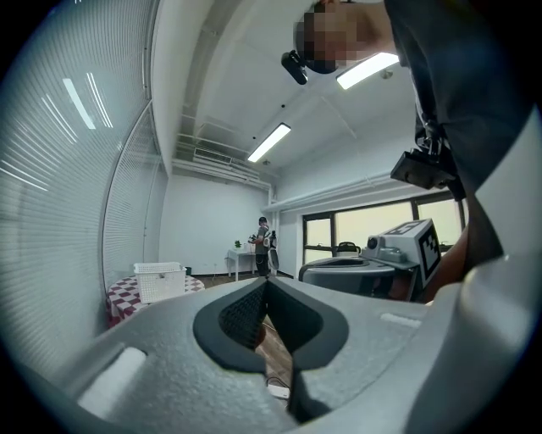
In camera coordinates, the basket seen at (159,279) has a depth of 619 mm.
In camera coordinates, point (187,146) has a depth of 2615 mm.
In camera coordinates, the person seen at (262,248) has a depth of 2533 mm.
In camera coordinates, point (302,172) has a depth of 3277 mm.
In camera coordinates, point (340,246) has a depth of 2555 mm.
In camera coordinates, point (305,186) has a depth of 3190 mm.
